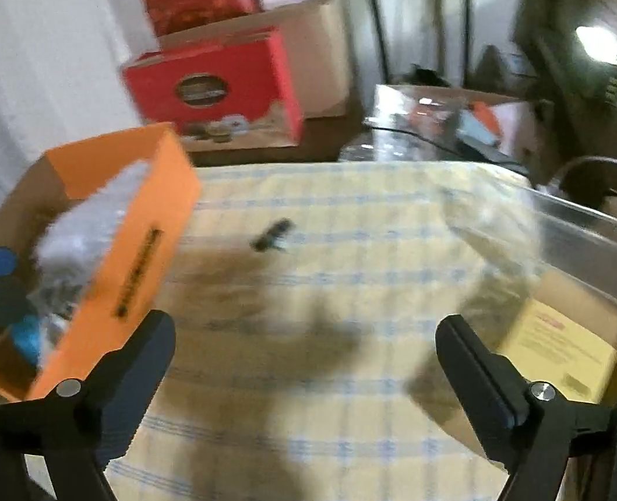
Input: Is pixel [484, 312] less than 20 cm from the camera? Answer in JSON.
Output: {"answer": false}
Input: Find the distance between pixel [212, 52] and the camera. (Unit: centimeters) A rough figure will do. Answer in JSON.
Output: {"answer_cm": 55}
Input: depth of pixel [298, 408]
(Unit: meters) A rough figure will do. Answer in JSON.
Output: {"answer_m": 0.24}
